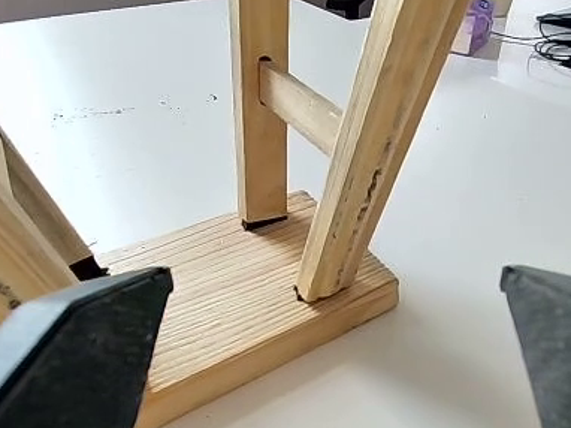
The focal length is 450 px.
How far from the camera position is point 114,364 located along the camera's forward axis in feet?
0.267

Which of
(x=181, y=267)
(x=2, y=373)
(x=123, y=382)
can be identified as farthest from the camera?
(x=181, y=267)

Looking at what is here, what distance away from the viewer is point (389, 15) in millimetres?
166

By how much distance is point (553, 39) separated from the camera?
28.22 inches

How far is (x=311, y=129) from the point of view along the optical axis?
236 millimetres

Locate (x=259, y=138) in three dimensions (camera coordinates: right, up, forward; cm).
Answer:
(-1.6, 4.8, 30.4)

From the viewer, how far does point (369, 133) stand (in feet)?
0.636

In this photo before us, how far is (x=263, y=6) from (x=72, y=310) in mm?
227

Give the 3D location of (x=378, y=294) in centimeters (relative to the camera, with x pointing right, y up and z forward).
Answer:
(6.0, -5.1, 28.3)

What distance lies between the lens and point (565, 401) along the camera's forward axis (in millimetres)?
67

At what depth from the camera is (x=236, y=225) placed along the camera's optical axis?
1.119 feet

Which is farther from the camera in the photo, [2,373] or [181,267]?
[181,267]

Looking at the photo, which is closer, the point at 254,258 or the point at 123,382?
the point at 123,382

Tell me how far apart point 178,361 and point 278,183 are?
13.8cm

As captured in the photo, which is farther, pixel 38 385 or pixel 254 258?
pixel 254 258

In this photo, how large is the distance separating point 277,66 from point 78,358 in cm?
22.7

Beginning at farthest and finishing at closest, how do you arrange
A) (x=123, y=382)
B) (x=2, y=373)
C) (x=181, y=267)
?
(x=181, y=267)
(x=123, y=382)
(x=2, y=373)

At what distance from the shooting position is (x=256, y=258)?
0.311m

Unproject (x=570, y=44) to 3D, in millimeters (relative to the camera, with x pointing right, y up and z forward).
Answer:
(460, 276, 702)

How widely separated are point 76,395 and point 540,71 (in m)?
0.731

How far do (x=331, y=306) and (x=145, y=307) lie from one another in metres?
0.188

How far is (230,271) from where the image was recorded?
0.991 ft

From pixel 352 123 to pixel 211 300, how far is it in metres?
0.147
